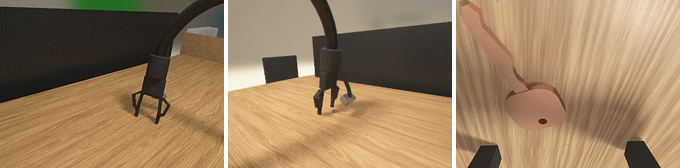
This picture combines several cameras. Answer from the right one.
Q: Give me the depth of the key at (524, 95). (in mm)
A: 66mm
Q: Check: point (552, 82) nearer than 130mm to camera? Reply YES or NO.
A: YES
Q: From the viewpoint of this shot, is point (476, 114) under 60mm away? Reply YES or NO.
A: NO
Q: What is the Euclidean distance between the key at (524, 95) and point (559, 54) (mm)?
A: 21mm
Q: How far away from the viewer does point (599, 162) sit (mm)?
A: 111mm
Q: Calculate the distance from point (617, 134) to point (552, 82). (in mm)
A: 50mm
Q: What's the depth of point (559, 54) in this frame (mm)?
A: 60mm
